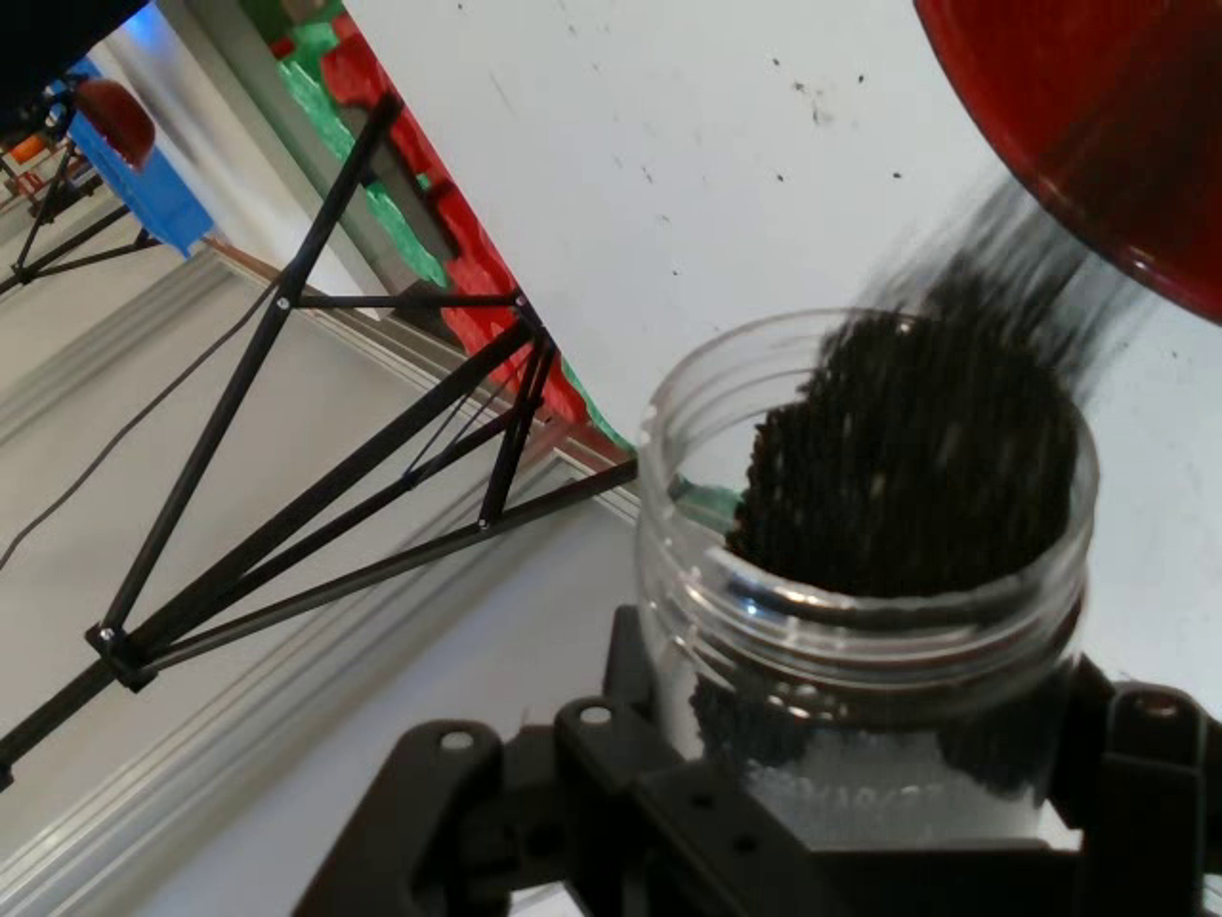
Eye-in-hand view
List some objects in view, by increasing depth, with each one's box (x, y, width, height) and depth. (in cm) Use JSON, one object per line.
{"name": "black metal tripod", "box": [0, 96, 636, 691], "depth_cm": 85.6}
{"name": "green plastic bag", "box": [279, 23, 170, 265], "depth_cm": 108.7}
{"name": "black metal tripod", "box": [0, 109, 160, 187], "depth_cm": 275.2}

